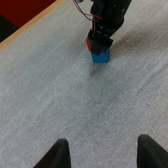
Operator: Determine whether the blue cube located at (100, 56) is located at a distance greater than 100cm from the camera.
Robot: No.
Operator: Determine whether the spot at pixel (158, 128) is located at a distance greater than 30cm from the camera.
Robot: Yes.
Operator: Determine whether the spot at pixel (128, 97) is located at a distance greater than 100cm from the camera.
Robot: No.
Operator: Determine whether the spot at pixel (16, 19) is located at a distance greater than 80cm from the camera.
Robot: Yes.
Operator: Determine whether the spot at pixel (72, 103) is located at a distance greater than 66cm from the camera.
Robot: No.
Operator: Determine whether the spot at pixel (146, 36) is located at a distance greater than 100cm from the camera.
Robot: No.
